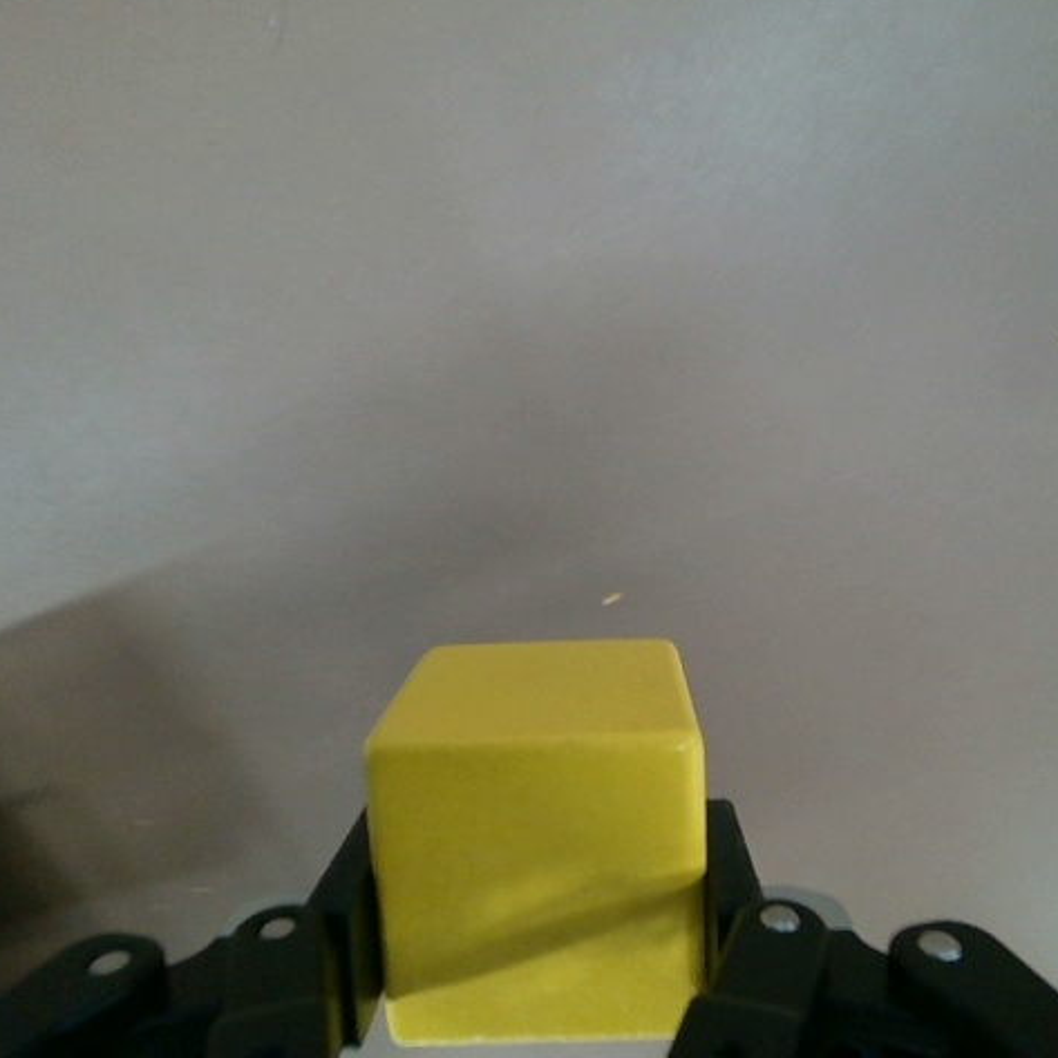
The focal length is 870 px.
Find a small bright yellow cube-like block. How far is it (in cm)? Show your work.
Pixel: (535, 768)
Opposite edges: (372, 846), (703, 836)
Span in pixels = √((703 - 372)² + (846 - 836)²) = 331 px
Actual span ≈ 4.8 cm
Depth = focal length × actual span / span in pixels = 870 × 4.8 / 331 = 12.6 cm
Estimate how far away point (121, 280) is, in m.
0.40
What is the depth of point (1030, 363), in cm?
39.0
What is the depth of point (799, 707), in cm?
45.3
